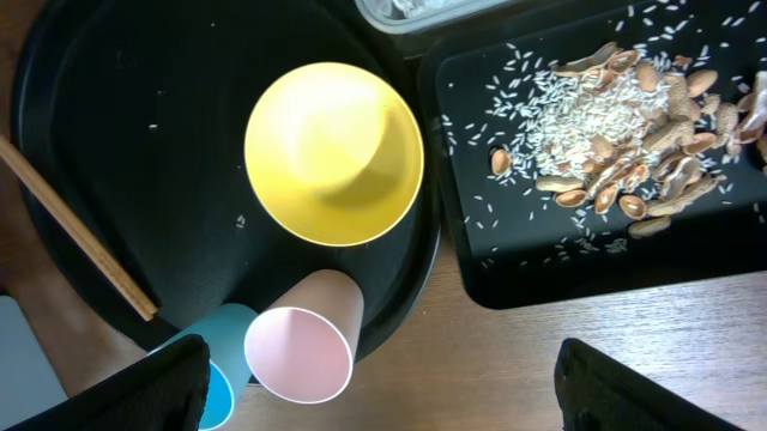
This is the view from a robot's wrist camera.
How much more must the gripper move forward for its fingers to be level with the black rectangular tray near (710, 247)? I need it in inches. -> 6.6 inches
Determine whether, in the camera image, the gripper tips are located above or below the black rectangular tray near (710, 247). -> below
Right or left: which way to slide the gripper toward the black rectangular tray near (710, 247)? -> right
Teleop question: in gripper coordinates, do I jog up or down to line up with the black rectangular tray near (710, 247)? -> down
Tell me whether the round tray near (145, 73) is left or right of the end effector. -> left
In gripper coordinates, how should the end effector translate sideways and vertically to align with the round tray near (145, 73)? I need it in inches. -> left by 7.4 inches and up by 1.8 inches
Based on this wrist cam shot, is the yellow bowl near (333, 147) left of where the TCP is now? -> yes
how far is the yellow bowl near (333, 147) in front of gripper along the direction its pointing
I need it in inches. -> 8.6 inches
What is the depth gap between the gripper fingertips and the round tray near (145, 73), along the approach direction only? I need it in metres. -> 0.253 metres
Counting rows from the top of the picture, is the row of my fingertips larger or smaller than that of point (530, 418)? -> smaller
